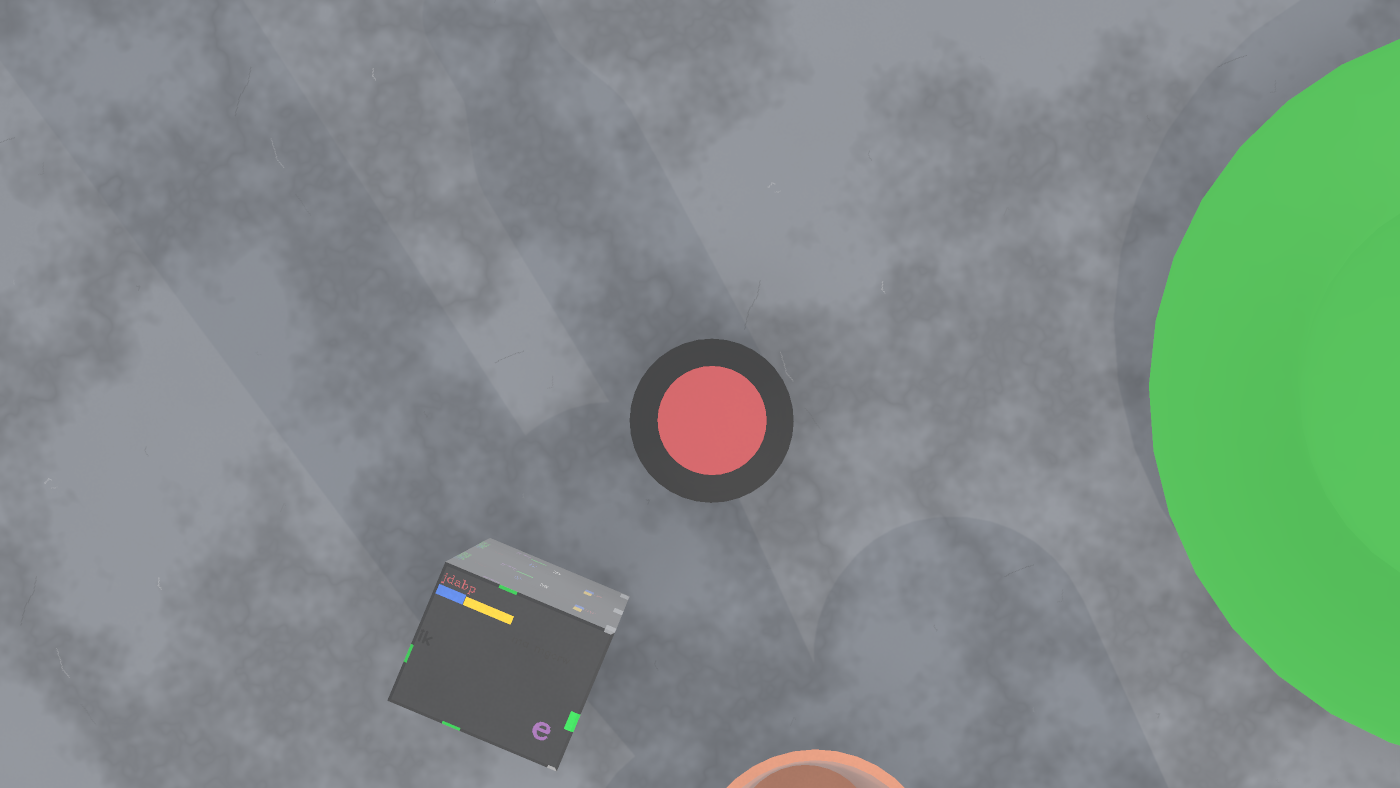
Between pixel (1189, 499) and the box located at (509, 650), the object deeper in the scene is pixel (1189, 499).
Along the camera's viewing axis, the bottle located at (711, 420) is 94.2 centimeters out.
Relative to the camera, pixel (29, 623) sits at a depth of 104.7 centimeters.
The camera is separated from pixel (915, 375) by 104.8 centimeters.
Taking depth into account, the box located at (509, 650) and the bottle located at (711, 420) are 11.1 centimeters apart.
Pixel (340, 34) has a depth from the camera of 104.8 centimeters.
